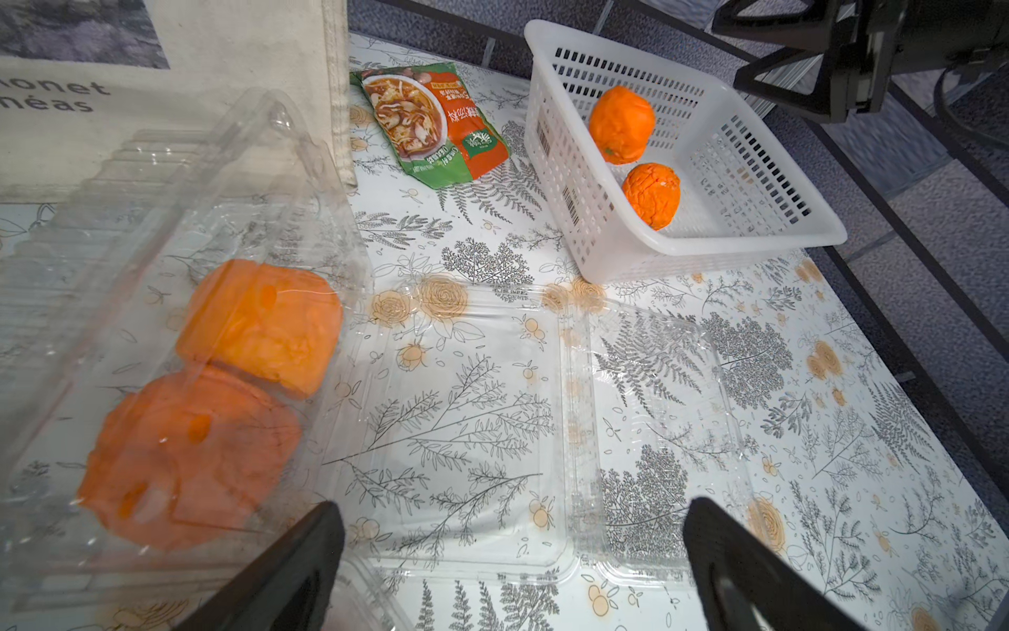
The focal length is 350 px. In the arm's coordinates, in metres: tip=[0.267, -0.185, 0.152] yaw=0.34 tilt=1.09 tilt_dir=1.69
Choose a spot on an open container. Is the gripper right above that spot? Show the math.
Open container: pixel (463, 409)
Going straight down, the gripper lands at: (418, 540)
Gap right in the picture ~ 0.020 m
Gap up in the picture ~ 0.072 m
Picture right, in the arm's axes = (cos(yaw), sin(yaw)) = (cos(0.34), sin(0.34)) = (0.943, 0.333)
Picture up, in the arm's axes = (-sin(yaw), cos(yaw)) = (-0.333, 0.943)
Move = gap right * picture right + gap up * picture up = 0.020 * (0.943, 0.333) + 0.072 * (-0.333, 0.943) = (-0.005, 0.075) m
Target = tip + move = (0.267, -0.185) + (-0.005, 0.075) = (0.262, -0.110) m
Length of the move = sqrt((-0.005)**2 + 0.075**2) = 0.075 m
Lined up (within 0.02 m)? 0.075 >= 0.02, so no
